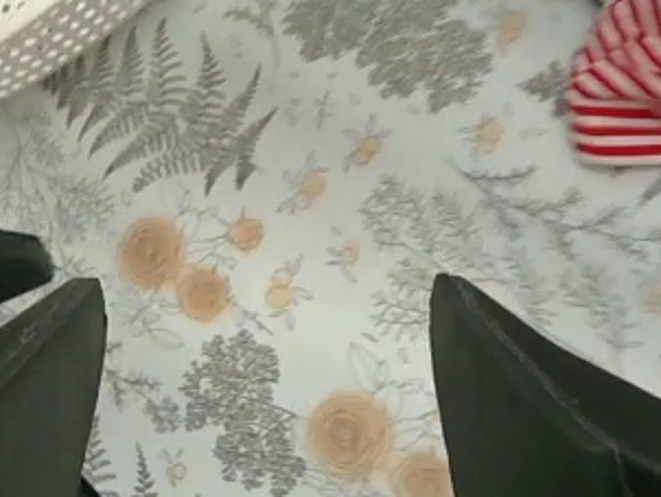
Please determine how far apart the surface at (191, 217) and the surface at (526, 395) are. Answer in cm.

approx 38.4 centimetres

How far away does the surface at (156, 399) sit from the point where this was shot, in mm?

It's roughly 452 millimetres from the lens.

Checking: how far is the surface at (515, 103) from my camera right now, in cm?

43.0 centimetres or so.

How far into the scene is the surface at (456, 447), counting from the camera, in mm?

Maybe 133 millimetres.

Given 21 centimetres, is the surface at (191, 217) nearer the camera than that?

no

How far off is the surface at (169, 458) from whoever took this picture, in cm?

I'd estimate 44.4 centimetres.

